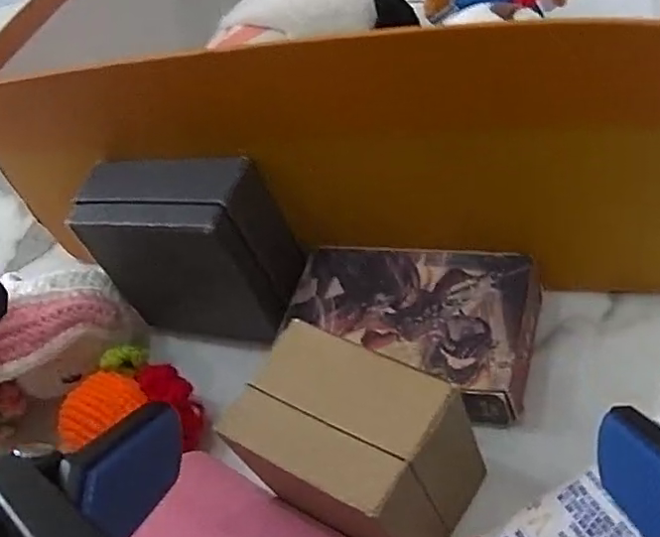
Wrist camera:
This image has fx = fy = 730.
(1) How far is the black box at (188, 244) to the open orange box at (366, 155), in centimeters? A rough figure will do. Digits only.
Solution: 7
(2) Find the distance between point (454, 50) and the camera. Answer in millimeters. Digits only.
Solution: 196
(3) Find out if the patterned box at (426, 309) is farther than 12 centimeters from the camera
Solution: Yes
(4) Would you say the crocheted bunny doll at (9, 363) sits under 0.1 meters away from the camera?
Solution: No
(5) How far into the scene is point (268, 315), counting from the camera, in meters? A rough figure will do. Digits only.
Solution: 0.27
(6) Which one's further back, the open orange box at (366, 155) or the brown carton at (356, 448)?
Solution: open orange box
